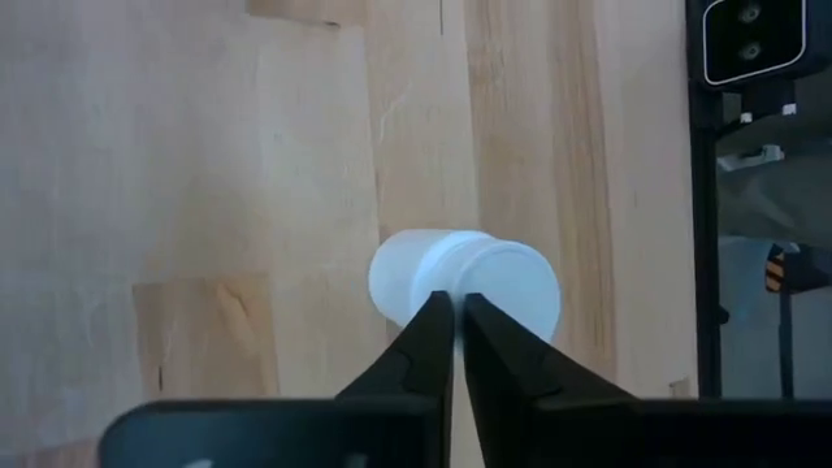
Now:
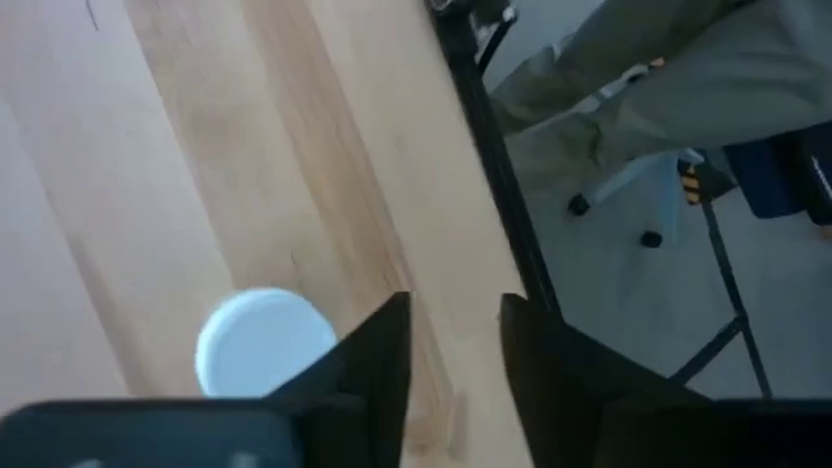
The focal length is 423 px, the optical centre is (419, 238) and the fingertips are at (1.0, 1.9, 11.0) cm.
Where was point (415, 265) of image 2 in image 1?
[620, 319]
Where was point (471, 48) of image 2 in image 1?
[716, 120]
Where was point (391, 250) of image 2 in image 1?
[606, 301]
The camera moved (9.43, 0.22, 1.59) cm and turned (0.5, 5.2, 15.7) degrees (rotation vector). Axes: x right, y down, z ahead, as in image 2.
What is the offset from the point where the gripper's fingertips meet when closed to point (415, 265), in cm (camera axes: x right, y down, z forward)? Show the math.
Match in image 1: (620, 319)
Lens distortion: small
Corrected for the turn = (620, 319) rotated by (-0.5, -5.2, -15.7) degrees = (589, 269)
Disparity in x = 589 − 415 = 174 px
Pixels from centre = 589 − 419 = 170 px
Depth = (focal length × move right − pixels from centre × move ahead) ÷ disparity = (423 × 9.43 − 170 × 1.59) ÷ 174 = (3988.89 − 270.3) ÷ 174 = 3718.59 ÷ 174 = 21.4 cm
Right of the camera = (x − centre x) × depth ÷ focal length = (415 − 419) × 21.4 ÷ 423 = -0.2 cm
Down from the camera = (y − centre y) × depth ÷ focal length = (265 − 238) × 21.4 ÷ 423 = 1.4 cm
Offset = (right, down, depth) − fingertips = (-0.2, 1.4, 21.4) − (1.0, 1.9, 11.0) = (-1.2, -0.5, 10.4) cm
If I closed now, would that point be between the fingertips? no
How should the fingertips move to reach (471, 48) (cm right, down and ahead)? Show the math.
Match in image 1: (716, 120)
Lens distortion: small
Corrected for the turn = (716, 120) rotated by (-0.5, -5.2, -15.7) degrees = (623, 63)
Disparity in x = 623 − 471 = 152 px
Pixels from centre = 623 − 419 = 204 px
Depth = (focal length × move right − pixels from centre × move ahead) ÷ disparity = (423 × 9.43 − 204 × 1.59) ÷ 152 = (3988.89 − 324.36) ÷ 152 = 3664.53 ÷ 152 = 24.1 cm
Right of the camera = (x − centre x) × depth ÷ focal length = (471 − 419) × 24.1 ÷ 423 = 3.0 cm
Down from the camera = (y − centre y) × depth ÷ focal length = (48 − 238) × 24.1 ÷ 423 = -10.8 cm
Offset = (right, down, depth) − fingertips = (3.0, -10.8, 24.1) − (1.0, 1.9, 11.0) = (2.0, -12.7, 13.1) cm
If I closed now, would that point be between the fingertips? no
